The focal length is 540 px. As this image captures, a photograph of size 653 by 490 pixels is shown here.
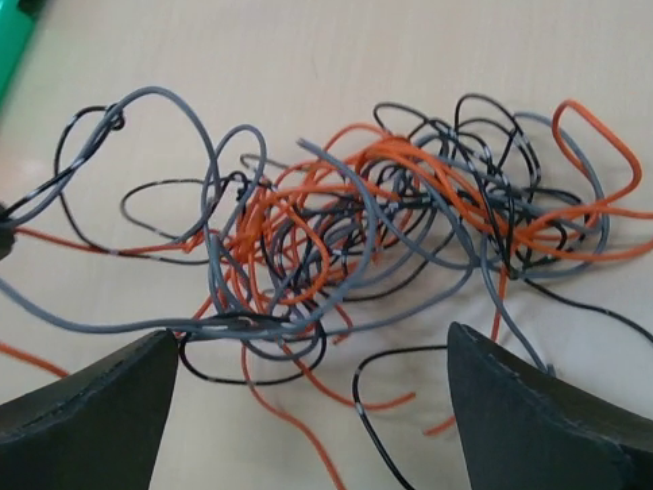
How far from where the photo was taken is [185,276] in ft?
0.881

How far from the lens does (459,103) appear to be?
0.687 feet

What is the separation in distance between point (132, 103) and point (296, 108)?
0.460 ft

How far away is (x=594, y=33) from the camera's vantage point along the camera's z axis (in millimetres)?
189

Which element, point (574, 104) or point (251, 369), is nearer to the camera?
point (574, 104)

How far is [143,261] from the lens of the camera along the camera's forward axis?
291 mm

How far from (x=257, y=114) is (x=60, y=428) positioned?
21.5 centimetres

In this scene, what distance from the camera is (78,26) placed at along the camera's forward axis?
0.424 m

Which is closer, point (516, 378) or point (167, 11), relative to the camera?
point (516, 378)

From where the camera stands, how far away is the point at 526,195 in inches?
7.23

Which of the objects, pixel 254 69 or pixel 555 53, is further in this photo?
pixel 254 69

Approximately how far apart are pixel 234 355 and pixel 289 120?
0.374 feet

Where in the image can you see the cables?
(367,220)

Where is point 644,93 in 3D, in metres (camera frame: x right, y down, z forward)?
(0.103, -0.049, 0.173)

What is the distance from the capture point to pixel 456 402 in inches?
5.40

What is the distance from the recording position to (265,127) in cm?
26.8

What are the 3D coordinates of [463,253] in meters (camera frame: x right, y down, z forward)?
(0.049, 0.003, 0.191)

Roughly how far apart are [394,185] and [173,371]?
0.339 ft
